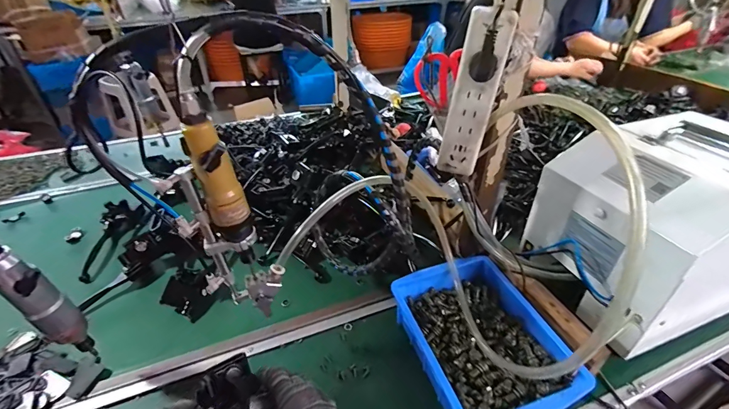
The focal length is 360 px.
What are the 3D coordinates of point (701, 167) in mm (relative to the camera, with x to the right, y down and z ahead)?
(441, -48, 467)

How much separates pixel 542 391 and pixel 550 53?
1.85 metres

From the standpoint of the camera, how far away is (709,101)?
3.975ft

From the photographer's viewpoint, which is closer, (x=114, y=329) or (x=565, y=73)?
(x=114, y=329)

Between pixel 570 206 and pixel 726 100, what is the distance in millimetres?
1144

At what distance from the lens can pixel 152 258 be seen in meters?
0.70

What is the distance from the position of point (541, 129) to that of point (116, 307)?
114.9 centimetres

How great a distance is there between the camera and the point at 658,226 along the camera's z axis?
44.1 centimetres

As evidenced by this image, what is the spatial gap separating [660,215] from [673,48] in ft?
6.64

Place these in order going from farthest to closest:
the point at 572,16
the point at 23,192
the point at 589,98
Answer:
the point at 572,16
the point at 589,98
the point at 23,192

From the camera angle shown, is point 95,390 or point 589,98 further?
point 589,98

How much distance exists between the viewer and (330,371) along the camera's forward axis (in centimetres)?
52.4

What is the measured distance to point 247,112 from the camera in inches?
71.25

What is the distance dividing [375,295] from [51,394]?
0.50m

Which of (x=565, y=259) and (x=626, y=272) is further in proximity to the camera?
(x=565, y=259)

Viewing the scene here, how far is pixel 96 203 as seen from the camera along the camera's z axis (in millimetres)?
845

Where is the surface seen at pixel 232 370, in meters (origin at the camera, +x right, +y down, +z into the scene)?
(-0.175, 0.220, 0.472)

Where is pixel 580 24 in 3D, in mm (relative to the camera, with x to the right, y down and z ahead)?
(1040, -868, 1719)

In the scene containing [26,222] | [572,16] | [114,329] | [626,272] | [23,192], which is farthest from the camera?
[572,16]

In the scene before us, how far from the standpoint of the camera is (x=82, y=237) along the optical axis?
2.555 ft

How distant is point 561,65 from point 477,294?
119.1 centimetres

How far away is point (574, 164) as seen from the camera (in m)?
0.54

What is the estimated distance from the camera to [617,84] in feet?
4.75
